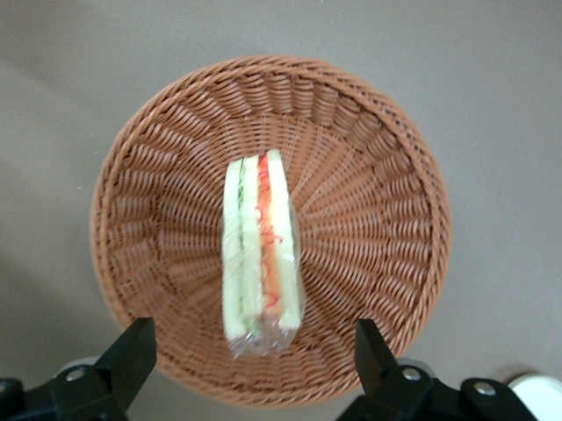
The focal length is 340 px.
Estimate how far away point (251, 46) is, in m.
0.308
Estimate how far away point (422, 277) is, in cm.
27.9
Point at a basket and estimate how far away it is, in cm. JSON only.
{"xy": [370, 197], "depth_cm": 30.8}
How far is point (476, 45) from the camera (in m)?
0.306
